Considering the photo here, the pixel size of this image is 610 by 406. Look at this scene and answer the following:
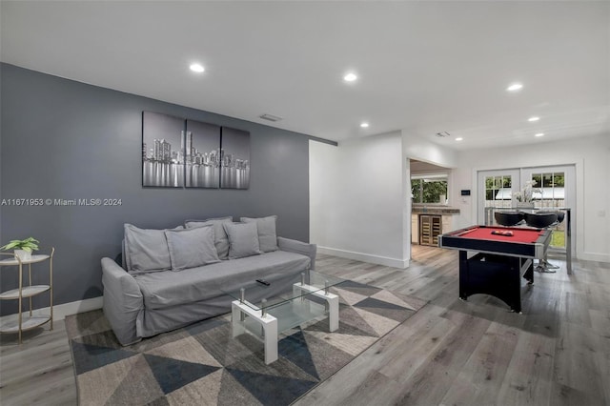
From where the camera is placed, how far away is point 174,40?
223cm

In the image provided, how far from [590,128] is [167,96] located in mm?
6987

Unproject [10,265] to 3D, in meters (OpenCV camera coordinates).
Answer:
(-2.75, 0.58, 2.52)

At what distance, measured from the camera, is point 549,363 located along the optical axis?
6.93ft

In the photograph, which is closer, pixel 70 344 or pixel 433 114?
pixel 70 344

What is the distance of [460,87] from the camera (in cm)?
311

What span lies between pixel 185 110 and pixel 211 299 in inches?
102

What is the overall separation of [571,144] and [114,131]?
8154 mm

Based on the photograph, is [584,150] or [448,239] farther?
[584,150]

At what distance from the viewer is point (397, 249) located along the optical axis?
4.99m

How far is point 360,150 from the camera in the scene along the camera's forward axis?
5.55 m

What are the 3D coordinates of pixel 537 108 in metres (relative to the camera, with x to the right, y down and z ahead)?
(3.27, -1.33, 3.81)

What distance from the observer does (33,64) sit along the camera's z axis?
103 inches

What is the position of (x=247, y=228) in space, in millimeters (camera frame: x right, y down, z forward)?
(-829, 363, 3891)

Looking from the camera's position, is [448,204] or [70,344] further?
[448,204]

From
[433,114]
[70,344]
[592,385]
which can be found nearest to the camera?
[592,385]

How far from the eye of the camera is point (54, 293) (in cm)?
288

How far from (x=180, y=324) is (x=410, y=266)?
4058mm

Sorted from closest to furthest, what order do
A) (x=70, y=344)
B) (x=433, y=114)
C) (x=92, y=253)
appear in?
(x=70, y=344)
(x=92, y=253)
(x=433, y=114)

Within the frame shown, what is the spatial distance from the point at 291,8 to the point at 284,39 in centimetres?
36

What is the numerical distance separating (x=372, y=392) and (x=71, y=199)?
11.3 ft

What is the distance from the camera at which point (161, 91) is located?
10.7ft

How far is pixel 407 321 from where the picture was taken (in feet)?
9.31
